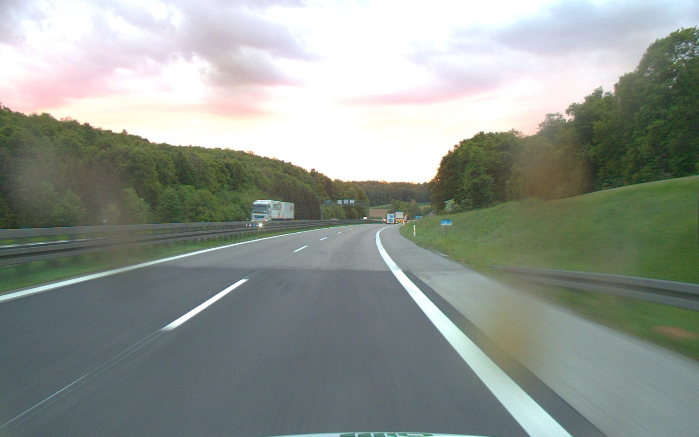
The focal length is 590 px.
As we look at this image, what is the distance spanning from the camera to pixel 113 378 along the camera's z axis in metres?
5.72

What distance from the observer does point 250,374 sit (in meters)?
5.99

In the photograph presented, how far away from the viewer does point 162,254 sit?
22126mm

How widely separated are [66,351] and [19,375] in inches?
40.4

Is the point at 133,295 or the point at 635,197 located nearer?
the point at 133,295

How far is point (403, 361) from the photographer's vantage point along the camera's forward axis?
6420 mm

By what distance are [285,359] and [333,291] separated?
5.95 metres

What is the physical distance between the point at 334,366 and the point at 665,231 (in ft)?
33.6

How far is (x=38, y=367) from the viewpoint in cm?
610

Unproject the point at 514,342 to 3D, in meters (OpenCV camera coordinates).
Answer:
(2.04, 1.55, 7.50)

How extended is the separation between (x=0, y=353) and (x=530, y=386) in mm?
5876

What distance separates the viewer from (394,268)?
1846 centimetres

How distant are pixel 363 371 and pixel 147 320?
4209mm

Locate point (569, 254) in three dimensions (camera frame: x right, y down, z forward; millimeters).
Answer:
(6148, 1069, 16868)

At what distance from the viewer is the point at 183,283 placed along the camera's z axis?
1376 centimetres

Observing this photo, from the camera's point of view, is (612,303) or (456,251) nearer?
(612,303)

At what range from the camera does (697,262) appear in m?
10.8

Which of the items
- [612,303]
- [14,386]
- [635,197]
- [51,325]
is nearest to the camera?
[14,386]

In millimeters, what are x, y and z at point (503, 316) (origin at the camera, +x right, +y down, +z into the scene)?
(2372, 1548, 9382)

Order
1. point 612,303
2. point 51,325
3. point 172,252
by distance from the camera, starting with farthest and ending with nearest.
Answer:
point 172,252 → point 612,303 → point 51,325

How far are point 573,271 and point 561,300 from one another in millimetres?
2506

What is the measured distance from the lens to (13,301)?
35.2 ft

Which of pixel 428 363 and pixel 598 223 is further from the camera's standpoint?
pixel 598 223
